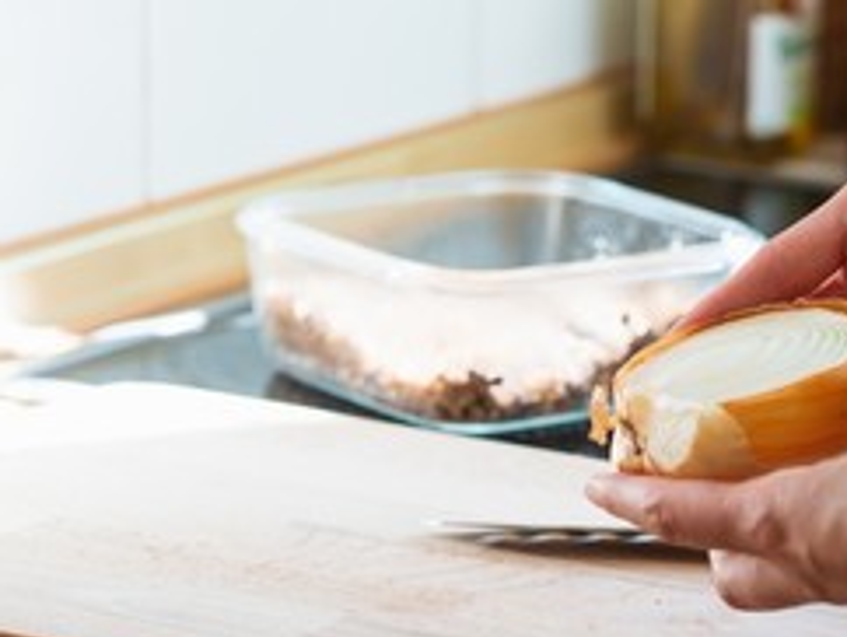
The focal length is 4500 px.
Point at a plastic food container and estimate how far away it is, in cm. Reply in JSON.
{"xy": [477, 288], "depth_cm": 174.2}
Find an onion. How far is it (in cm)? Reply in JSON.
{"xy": [743, 393], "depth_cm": 140.3}
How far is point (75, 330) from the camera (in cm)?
187.6
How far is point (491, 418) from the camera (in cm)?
176.5
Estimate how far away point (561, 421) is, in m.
1.789
